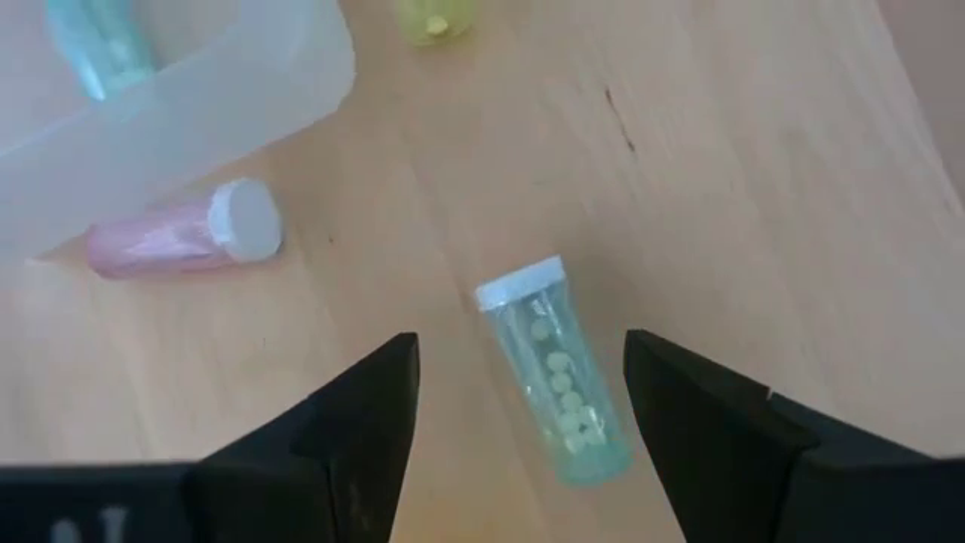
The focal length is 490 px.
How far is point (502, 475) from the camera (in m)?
0.160
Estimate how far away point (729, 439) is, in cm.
7.0
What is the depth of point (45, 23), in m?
0.187
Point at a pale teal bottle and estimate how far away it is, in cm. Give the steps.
Pixel: (523, 300)
Opposite edges: (516, 272), (593, 483)
Apparent size = √((593 − 516)² + (483 − 272)²) = 225 px
Real size ≈ 6.2 cm
Distance from the camera = focal length × real size / apparent size = 490 × 6.2 / 225 = 13.5 cm
